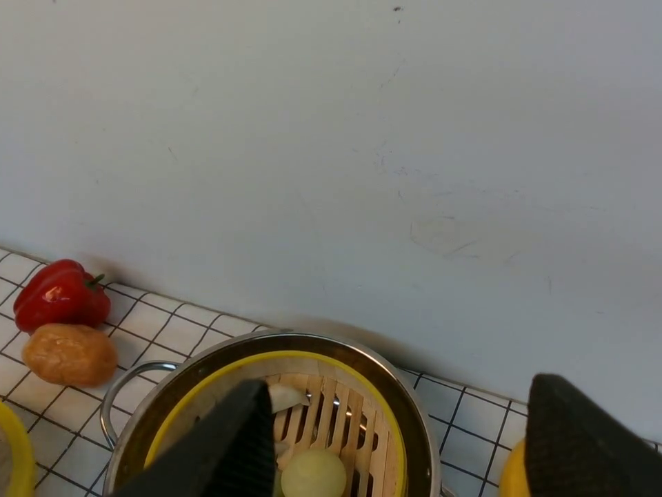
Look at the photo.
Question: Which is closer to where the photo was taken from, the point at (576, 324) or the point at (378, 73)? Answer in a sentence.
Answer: Of the point at (378, 73) and the point at (576, 324), the one nearer the lens is the point at (378, 73).

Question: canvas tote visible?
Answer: Nope

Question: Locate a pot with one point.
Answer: (345, 344)

